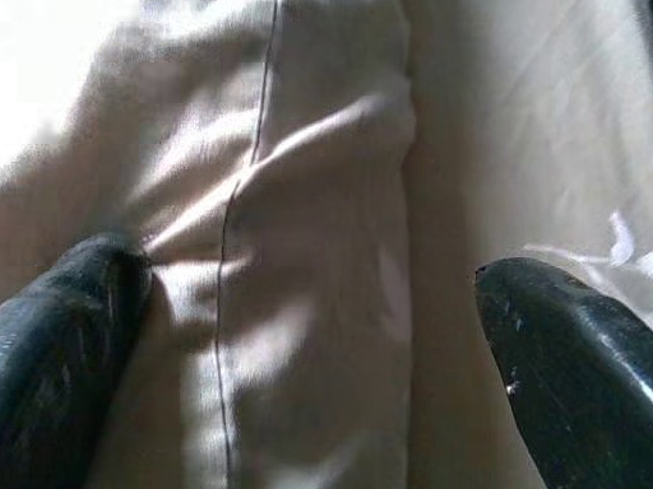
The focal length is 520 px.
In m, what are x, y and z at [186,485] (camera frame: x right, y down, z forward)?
(-0.023, 0.039, 0.083)

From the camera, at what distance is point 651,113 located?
0.799 feet

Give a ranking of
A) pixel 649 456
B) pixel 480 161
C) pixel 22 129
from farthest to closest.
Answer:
1. pixel 480 161
2. pixel 22 129
3. pixel 649 456

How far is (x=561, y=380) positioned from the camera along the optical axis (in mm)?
74

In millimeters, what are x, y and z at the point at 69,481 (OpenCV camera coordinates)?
(-36, 33, 70)

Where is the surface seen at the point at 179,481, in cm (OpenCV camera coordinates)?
(-2.4, 3.9, 8.3)

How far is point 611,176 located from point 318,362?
0.190 meters

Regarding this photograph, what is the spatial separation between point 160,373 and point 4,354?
0.033 metres

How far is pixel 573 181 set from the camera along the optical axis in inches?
9.24

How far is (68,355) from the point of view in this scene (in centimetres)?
6.7

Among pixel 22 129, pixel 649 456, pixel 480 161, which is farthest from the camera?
pixel 480 161

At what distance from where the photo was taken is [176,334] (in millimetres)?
93

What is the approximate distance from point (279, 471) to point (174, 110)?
7.7 cm

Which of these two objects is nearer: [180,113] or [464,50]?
[180,113]

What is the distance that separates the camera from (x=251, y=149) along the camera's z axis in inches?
4.22

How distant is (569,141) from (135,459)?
0.230m

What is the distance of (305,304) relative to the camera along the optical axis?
0.110 meters

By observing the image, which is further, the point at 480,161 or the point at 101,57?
the point at 480,161

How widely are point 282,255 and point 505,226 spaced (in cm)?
14.8

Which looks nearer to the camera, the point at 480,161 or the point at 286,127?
the point at 286,127

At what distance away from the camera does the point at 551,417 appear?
7.7cm

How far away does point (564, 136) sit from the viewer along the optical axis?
0.242m
